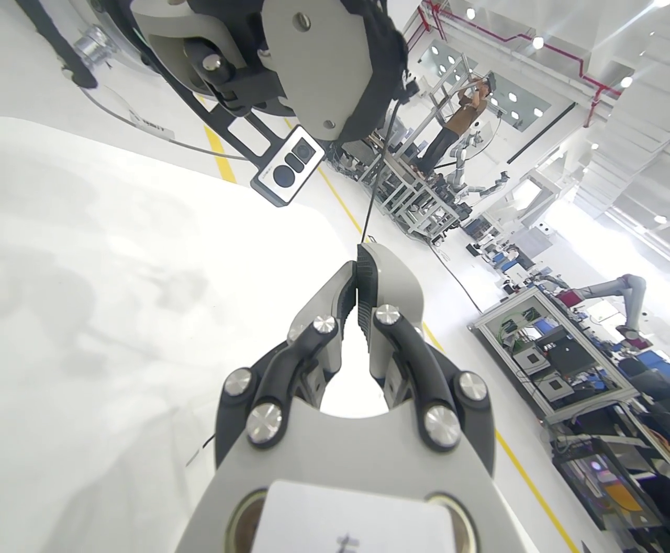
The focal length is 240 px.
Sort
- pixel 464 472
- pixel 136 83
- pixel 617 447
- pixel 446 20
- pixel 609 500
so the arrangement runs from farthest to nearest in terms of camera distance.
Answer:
pixel 446 20
pixel 617 447
pixel 609 500
pixel 136 83
pixel 464 472

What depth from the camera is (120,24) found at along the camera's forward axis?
12.1 centimetres

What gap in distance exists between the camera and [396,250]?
10.521 feet

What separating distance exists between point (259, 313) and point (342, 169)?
3916mm

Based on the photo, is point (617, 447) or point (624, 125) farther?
point (624, 125)

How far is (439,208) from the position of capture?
412.4cm

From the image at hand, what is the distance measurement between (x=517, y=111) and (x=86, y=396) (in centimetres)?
767.0

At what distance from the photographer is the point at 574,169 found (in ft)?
17.787

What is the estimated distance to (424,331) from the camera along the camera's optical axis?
220.5cm

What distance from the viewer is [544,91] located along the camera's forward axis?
17.120 ft

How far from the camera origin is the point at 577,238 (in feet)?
17.194

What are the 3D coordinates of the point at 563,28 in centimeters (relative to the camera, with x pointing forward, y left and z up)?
(400.6, -360.3, 398.2)

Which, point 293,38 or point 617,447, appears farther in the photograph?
point 617,447

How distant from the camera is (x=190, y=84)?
0.409ft

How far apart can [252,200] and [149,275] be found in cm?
30.0

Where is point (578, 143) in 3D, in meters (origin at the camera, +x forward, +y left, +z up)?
(5.211, -4.991, 2.567)

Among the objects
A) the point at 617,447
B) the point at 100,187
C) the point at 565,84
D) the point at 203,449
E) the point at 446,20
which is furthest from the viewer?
the point at 446,20

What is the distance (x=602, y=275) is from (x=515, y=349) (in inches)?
148.00

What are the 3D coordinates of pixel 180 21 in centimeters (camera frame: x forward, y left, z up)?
(9.6, 7.2, 9.8)

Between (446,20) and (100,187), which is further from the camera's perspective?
(446,20)

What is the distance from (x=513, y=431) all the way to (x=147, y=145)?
11.352ft

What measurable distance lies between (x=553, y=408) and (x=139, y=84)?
4805 millimetres

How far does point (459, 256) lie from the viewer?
5.235 meters
